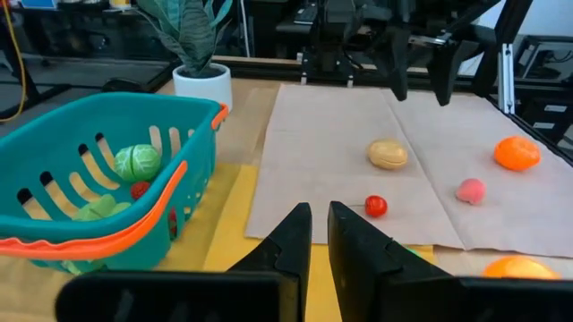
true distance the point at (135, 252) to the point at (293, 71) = 0.564 meters
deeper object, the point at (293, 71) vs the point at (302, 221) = the point at (293, 71)
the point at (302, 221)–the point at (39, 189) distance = 0.307 meters
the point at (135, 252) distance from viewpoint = 0.226 meters
